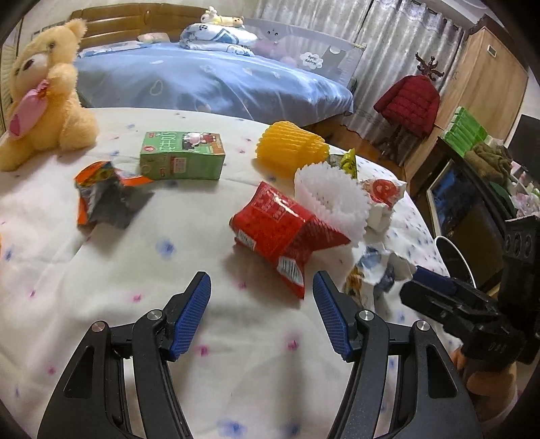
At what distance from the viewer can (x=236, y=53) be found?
1315 mm

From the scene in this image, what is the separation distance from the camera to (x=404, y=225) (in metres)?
0.262

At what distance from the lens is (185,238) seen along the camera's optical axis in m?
0.158

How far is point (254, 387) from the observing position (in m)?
0.100

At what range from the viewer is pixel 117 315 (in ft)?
0.336

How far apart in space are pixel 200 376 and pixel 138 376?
7.2 cm

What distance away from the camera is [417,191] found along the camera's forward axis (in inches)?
44.27

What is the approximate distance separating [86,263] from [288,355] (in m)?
0.161

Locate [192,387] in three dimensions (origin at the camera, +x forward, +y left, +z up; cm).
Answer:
(9.1, 4.0, -9.8)

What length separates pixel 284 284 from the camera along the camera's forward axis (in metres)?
0.156

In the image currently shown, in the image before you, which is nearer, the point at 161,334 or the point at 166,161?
the point at 161,334

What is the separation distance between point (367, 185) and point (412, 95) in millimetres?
2232

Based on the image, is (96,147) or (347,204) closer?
(347,204)

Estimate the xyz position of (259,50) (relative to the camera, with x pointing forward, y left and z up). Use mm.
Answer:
(1702, 4, 1868)

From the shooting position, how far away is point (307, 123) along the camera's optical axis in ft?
3.163

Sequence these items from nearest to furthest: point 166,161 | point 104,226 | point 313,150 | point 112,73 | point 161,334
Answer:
point 161,334 → point 104,226 → point 166,161 → point 313,150 → point 112,73

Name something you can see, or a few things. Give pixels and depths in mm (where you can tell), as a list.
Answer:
- yellow foam net (290, 150)
- red jacket (408, 103): 1467 mm
- orange-silver wrapper (105, 196): 140 mm
- green carton (182, 155): 185 mm
- floral-covered table (169, 243): 151 mm
- teddy bear (44, 95)

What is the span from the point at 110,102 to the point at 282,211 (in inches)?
22.64
